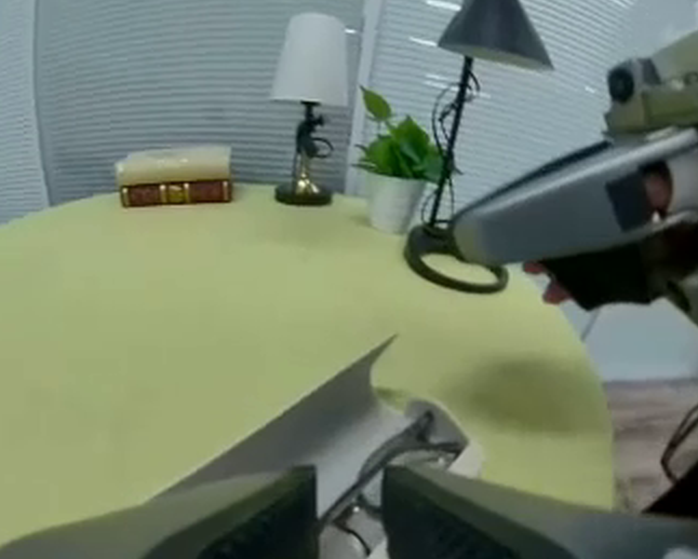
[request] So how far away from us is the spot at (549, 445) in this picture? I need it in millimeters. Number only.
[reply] 193
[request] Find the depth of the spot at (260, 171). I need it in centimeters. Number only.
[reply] 92.8
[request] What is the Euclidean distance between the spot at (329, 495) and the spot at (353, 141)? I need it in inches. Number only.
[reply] 35.3
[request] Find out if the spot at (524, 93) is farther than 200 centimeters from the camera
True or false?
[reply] False.
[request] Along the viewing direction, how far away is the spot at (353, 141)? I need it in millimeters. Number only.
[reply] 887
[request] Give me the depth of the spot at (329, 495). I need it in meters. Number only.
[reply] 0.142
